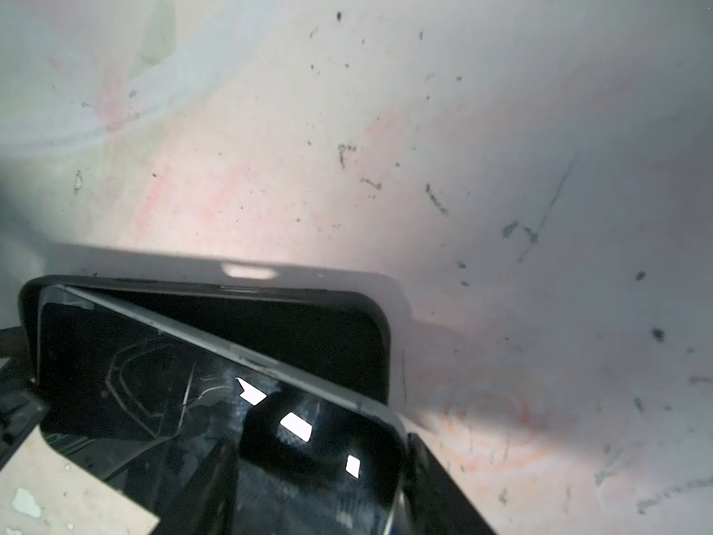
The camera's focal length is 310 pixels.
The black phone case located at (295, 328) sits 1.4 inches from the gripper's fingertips.
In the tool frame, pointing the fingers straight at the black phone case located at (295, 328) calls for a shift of 0.2 inches left and 1.0 inches up.
